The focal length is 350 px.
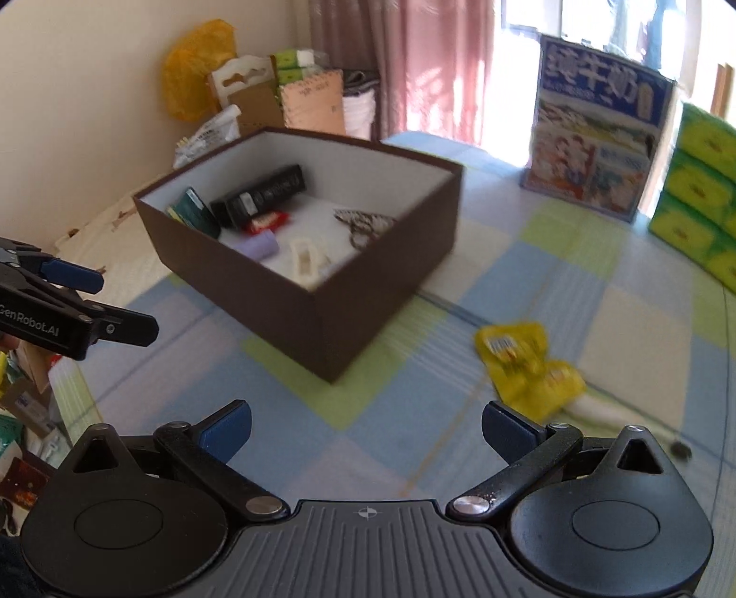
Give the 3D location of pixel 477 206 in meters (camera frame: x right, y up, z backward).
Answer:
(0.168, 0.145, -0.514)

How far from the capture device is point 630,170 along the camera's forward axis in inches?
16.83

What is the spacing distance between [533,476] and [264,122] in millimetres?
1311

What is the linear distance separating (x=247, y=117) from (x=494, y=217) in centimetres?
104.5

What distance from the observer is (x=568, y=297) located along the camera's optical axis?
37.2 centimetres

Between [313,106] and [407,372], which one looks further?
[313,106]

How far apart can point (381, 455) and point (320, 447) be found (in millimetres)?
50

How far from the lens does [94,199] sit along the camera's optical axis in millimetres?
1214

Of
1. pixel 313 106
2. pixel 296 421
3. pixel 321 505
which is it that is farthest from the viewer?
pixel 313 106

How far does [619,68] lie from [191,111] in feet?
5.103

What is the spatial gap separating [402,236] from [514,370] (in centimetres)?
15.8

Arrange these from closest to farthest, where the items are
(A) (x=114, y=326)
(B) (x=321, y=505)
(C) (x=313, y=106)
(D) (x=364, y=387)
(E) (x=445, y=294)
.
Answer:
(B) (x=321, y=505) → (A) (x=114, y=326) → (D) (x=364, y=387) → (E) (x=445, y=294) → (C) (x=313, y=106)

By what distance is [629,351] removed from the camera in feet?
1.015

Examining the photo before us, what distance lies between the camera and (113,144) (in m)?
1.178

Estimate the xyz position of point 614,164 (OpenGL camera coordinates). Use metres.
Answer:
(0.397, 0.225, -0.438)

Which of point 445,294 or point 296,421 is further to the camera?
point 445,294

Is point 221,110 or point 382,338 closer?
point 382,338

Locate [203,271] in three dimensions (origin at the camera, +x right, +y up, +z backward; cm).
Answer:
(-17.3, 3.1, -34.3)

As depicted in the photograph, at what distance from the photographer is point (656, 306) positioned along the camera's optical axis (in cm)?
35.1

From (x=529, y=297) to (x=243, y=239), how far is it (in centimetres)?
38.3

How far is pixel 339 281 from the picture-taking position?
247mm

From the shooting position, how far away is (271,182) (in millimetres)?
471

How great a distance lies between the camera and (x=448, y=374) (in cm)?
31.2
